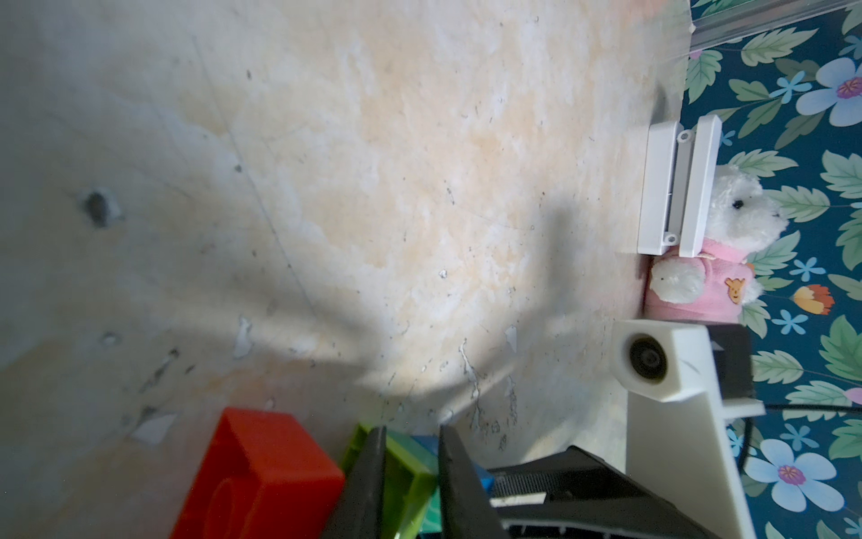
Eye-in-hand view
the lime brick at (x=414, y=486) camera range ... 8.4 cm.
